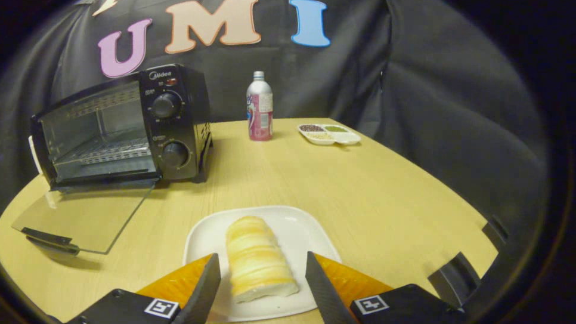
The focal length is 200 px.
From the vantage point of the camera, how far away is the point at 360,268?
16.1 cm

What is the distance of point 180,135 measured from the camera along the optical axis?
0.230 meters

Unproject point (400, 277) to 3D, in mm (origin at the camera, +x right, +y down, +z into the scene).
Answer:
(124, 132, 143)

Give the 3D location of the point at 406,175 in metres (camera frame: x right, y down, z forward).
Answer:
(0.260, 0.025, 0.370)

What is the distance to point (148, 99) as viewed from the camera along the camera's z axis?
0.193 meters

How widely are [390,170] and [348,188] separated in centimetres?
14.6

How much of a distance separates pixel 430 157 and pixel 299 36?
2.332ft

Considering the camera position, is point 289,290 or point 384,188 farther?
point 384,188

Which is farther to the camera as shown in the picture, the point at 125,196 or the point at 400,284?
the point at 125,196

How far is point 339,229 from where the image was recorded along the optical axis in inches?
8.60

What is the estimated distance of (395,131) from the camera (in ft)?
2.440

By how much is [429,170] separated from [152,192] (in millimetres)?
834

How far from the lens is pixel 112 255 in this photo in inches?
4.98

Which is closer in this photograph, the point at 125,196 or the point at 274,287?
the point at 274,287

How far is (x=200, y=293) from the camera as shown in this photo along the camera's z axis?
0.238ft

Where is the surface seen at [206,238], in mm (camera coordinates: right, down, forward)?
(-85, 93, 179)

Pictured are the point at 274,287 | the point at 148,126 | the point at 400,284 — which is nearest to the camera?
the point at 274,287

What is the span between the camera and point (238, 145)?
45.0 centimetres

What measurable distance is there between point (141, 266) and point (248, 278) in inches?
4.92

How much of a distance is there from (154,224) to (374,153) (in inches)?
19.65

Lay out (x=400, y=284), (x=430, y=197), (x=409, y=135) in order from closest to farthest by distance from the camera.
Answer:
(x=400, y=284)
(x=430, y=197)
(x=409, y=135)

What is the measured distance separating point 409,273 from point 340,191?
0.181 m

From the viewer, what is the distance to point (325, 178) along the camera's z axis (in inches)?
13.22
